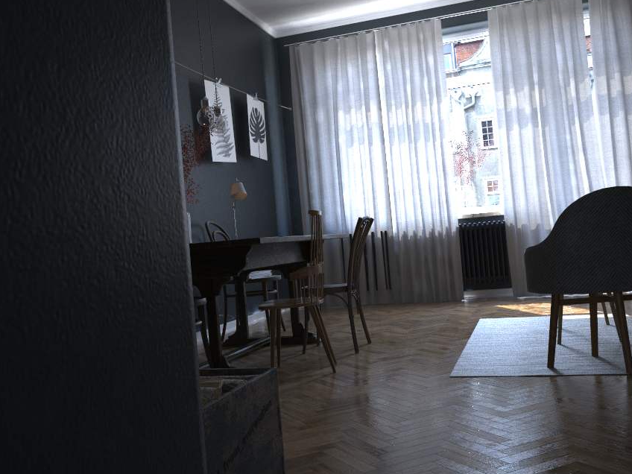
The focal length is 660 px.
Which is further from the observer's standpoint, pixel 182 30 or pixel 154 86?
pixel 182 30

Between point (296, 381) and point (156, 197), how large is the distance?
87.2 inches

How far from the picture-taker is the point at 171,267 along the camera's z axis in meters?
1.26

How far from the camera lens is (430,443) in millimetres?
2150

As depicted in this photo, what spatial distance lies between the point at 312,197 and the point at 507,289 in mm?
2176

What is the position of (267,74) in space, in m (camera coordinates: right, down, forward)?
(-0.50, -1.71, 6.90)

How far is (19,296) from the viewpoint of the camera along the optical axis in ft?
2.88

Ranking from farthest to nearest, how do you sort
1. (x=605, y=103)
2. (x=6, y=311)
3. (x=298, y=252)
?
(x=605, y=103), (x=298, y=252), (x=6, y=311)

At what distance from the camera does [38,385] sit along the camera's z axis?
35.4 inches

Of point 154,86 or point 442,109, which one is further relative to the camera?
point 442,109

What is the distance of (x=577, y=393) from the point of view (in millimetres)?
2616

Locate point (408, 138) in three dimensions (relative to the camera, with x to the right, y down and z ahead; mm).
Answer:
(919, -979, 6555)

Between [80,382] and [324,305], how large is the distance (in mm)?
5989

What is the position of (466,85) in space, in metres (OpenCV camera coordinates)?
(1.54, -1.55, 6.77)

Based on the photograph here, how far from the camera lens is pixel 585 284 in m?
2.92

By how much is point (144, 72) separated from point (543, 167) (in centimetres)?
557

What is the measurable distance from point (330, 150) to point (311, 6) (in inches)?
56.7

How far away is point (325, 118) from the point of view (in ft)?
22.5

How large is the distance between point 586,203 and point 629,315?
208cm

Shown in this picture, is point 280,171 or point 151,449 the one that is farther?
point 280,171

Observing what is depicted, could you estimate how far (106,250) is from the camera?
3.51 ft

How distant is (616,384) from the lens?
2.72 m

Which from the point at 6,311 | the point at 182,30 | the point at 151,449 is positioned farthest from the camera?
the point at 182,30
